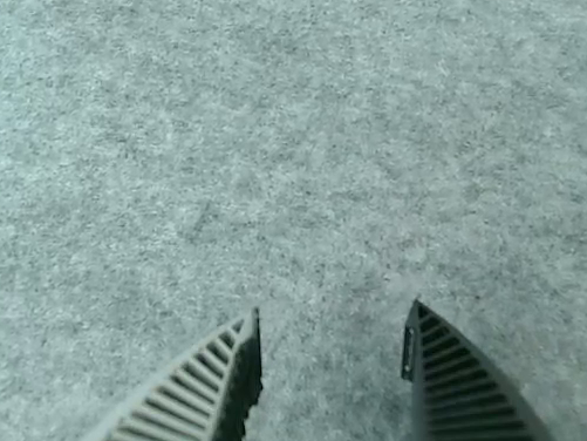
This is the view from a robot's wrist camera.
[request] how far away is point column 441, row 394 from point column 203, row 54
Measure in cm. Answer in a sentence.
[reply] The estimated distance from point column 441, row 394 to point column 203, row 54 is 16.8 centimetres.
[request] Work out how far point column 240, row 207 is from point column 450, row 164. Measure in cm. Answer in a sentence.
[reply] A straight line from point column 240, row 207 to point column 450, row 164 would be 8.2 centimetres long.
[request] Is point column 240, row 207 in front of point column 222, row 341, as seen from the camera?
[reply] no
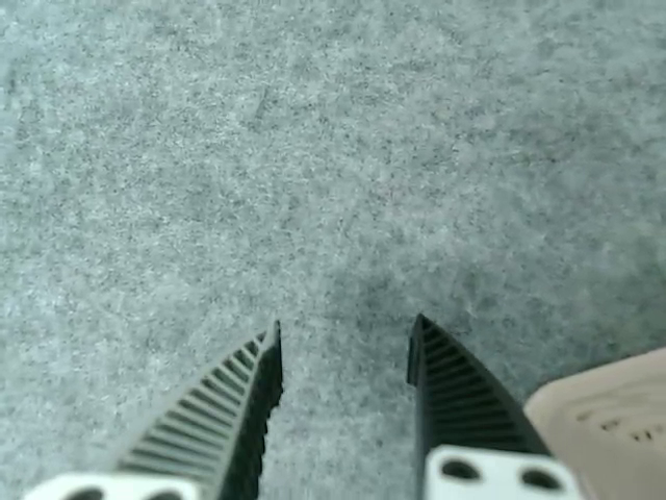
[request] how far away is point column 194, row 188 from point column 344, row 378
Measure in cm. Answer in a sentence.
[reply] The estimated distance from point column 194, row 188 to point column 344, row 378 is 8.5 centimetres.
[request] Work out how far point column 315, row 436 is from point column 501, row 210. Measure in cm. Answer in a sentence.
[reply] A straight line from point column 315, row 436 to point column 501, row 210 would be 10.1 centimetres long.
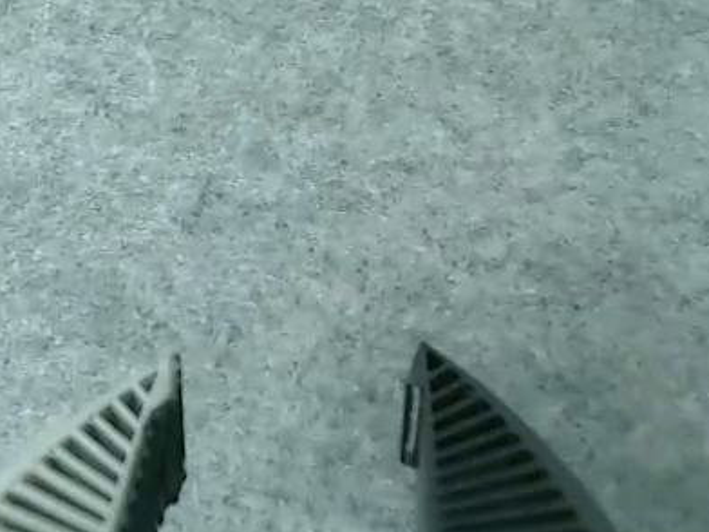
[request] how far away is point column 47, row 176 from point column 391, row 388
Measure in cm. Answer in a sentence.
[reply] The estimated distance from point column 47, row 176 to point column 391, row 388 is 10.7 centimetres.
[request] Work out how far point column 411, row 84 is from point column 639, row 28. Measure in cm. Answer in a sentence.
[reply] A straight line from point column 411, row 84 to point column 639, row 28 would be 6.8 centimetres long.
